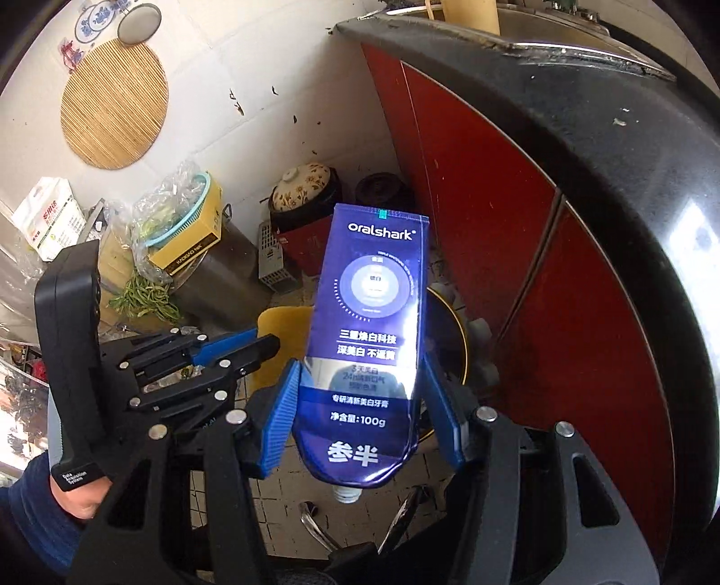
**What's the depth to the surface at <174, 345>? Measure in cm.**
about 15.8 cm

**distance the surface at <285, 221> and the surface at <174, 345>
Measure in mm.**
about 778 mm

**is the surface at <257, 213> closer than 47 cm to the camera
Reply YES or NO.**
NO

